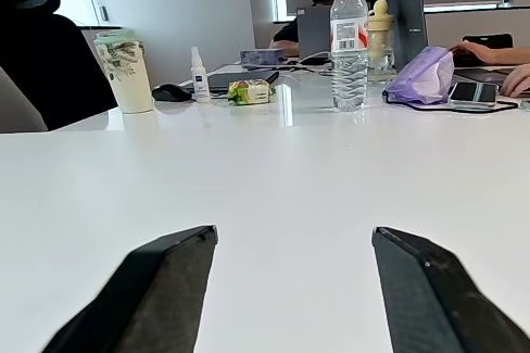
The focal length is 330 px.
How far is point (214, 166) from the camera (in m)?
0.42
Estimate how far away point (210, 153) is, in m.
0.46
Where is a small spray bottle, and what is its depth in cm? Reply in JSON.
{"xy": [201, 73], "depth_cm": 74.2}
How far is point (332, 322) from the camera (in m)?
0.19
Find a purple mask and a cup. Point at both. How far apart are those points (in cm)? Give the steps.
Purple mask: pixel (421, 77), depth ≈ 62.6 cm
Cup: pixel (126, 72), depth ≈ 64.8 cm
Difference in the image plane ≈ 57.3 cm
Depth difference = 64.8 − 62.6 = 2.2 cm
Straight-line distance = √(difference in the image plane² + depth difference²) = √(57.3² + 2.2²) = 57.3 cm
